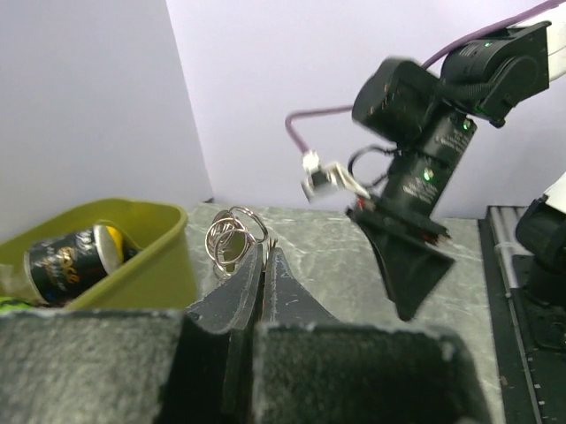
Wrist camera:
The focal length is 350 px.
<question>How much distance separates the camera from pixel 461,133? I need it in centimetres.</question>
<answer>around 32.5 cm</answer>
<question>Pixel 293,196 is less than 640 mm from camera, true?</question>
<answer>nope</answer>
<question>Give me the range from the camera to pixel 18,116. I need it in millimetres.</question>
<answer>around 547 mm</answer>
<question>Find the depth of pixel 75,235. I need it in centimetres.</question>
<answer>around 53.2 cm</answer>
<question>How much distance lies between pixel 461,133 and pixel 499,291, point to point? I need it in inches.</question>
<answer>around 13.6 in</answer>
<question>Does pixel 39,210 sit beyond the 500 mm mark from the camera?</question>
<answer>yep</answer>
